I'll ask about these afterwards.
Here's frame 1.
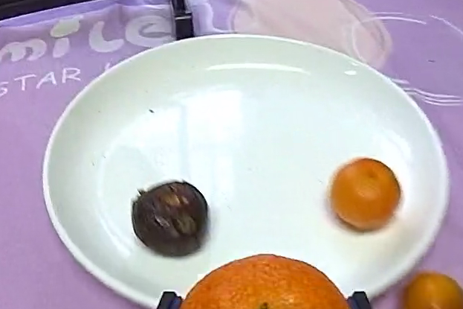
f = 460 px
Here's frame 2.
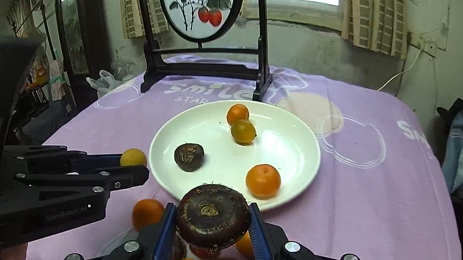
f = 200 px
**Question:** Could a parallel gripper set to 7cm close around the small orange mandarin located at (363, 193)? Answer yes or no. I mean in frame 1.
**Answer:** yes

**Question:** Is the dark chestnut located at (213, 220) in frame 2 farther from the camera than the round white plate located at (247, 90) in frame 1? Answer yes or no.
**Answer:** no

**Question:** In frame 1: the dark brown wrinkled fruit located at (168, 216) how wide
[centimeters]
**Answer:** 4.2cm

